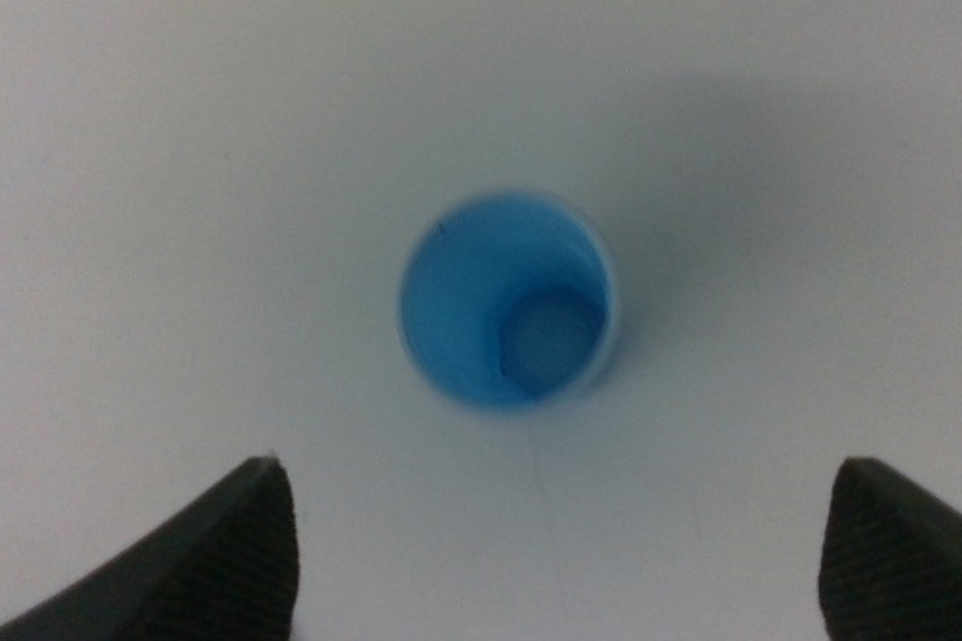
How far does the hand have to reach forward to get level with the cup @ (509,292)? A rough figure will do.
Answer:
Around 0.21 m.
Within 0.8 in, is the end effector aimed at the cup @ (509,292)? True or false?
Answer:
False.
